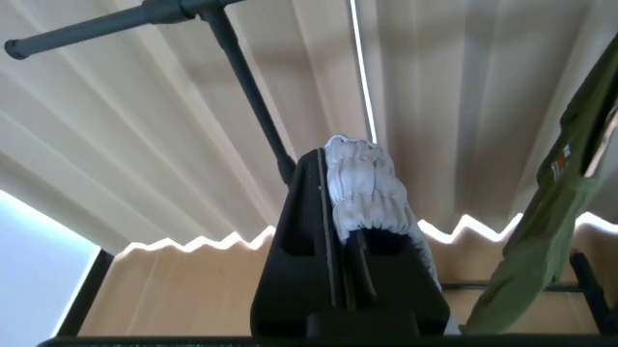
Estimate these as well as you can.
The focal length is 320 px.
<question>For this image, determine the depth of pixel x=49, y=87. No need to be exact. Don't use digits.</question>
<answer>Seventy-six centimetres.</answer>
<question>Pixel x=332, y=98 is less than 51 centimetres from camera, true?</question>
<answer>No.</answer>
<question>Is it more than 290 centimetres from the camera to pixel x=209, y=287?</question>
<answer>No.</answer>
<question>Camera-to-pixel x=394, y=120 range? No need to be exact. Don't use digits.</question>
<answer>Seventy-two centimetres.</answer>
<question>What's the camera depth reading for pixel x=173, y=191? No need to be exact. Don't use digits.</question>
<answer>One hundred nine centimetres.</answer>
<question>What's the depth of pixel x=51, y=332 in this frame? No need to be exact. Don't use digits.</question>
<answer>One hundred thirty-four centimetres.</answer>
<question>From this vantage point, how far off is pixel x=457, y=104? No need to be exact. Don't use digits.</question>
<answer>Sixty-seven centimetres.</answer>
